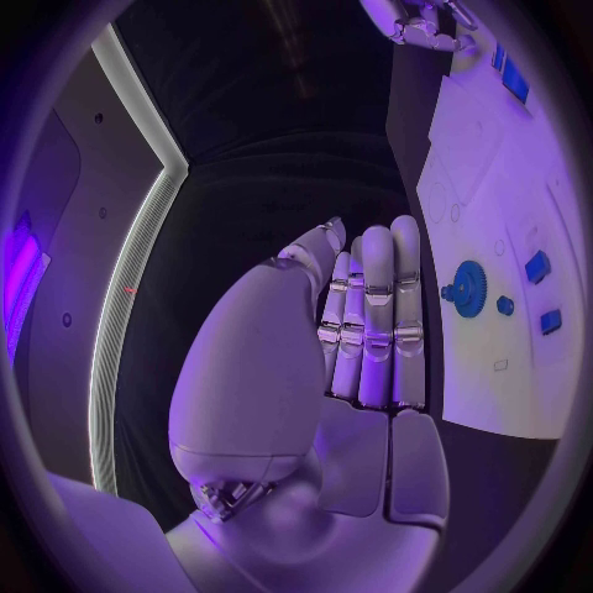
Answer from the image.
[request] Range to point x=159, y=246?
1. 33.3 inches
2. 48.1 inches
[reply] 2
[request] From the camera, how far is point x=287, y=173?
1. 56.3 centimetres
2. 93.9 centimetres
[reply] 2
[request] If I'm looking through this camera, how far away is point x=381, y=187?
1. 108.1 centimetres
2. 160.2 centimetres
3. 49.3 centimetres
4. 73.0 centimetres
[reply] 4
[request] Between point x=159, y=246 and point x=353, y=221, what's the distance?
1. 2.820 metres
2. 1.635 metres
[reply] 2
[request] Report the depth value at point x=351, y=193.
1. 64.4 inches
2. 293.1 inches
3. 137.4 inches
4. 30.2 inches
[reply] 4
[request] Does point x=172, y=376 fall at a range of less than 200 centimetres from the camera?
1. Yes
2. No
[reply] 1
